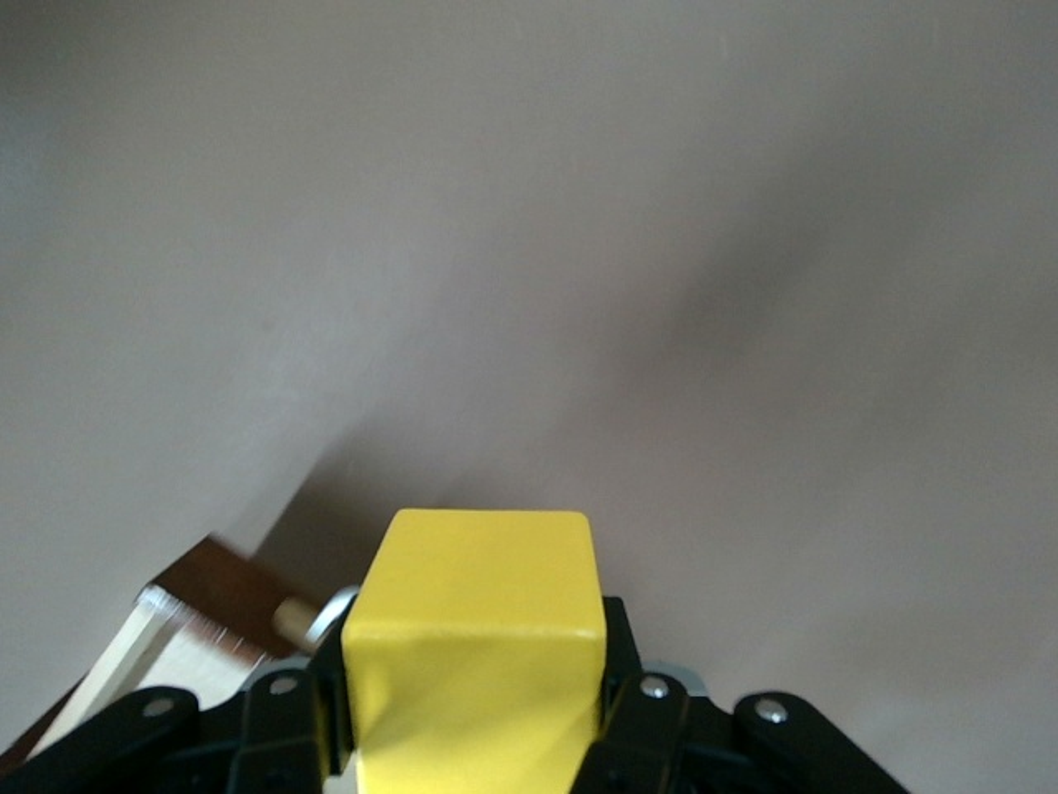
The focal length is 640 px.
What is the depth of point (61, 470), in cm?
48.4
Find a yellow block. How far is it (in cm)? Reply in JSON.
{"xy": [475, 629], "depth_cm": 12.8}
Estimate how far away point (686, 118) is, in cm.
45.4
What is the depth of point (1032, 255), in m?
0.482
